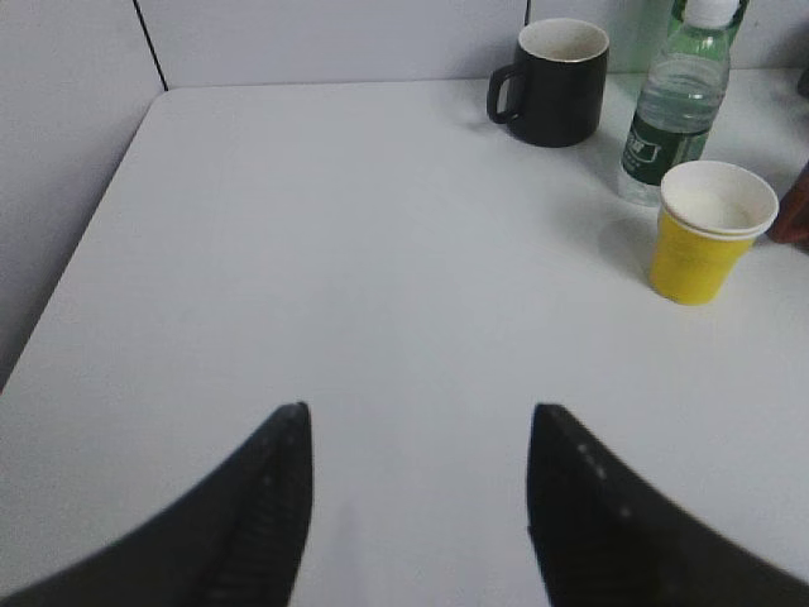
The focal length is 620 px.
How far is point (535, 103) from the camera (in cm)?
56.5
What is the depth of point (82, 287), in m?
0.482
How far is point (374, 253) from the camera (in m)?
0.498
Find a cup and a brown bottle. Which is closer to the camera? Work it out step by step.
Cup: at (554, 76), depth: about 54.1 cm
Brown bottle: at (790, 228), depth: about 47.2 cm
Compare the depths: 47.2 < 54.1
Closer to the camera: brown bottle
